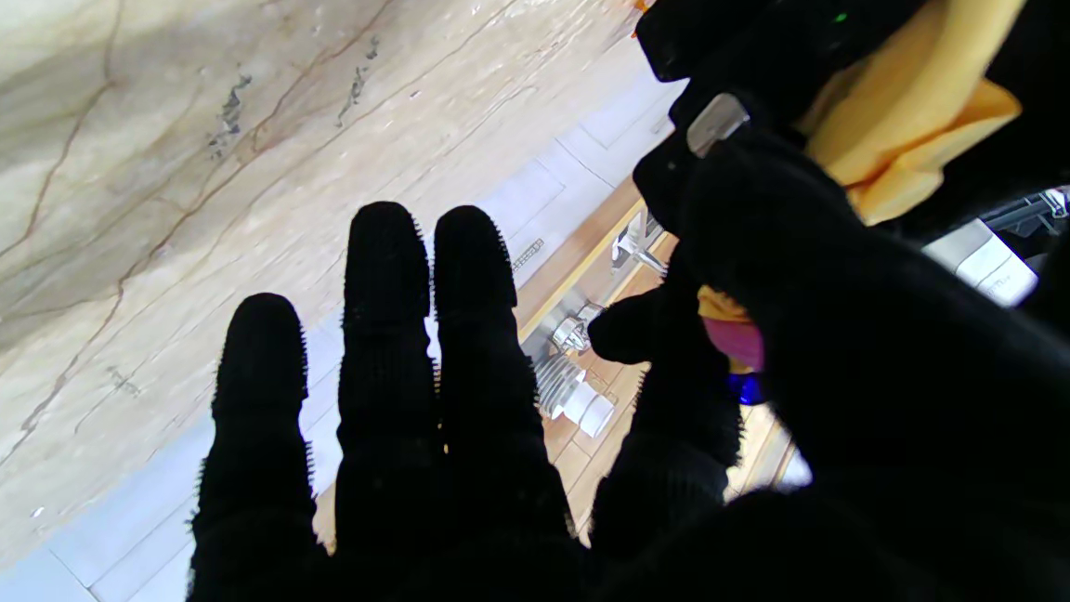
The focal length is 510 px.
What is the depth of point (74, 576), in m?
0.359
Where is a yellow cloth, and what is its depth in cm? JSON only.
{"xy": [920, 108], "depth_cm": 8.9}
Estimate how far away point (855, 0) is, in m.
0.098
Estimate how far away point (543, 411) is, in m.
0.512
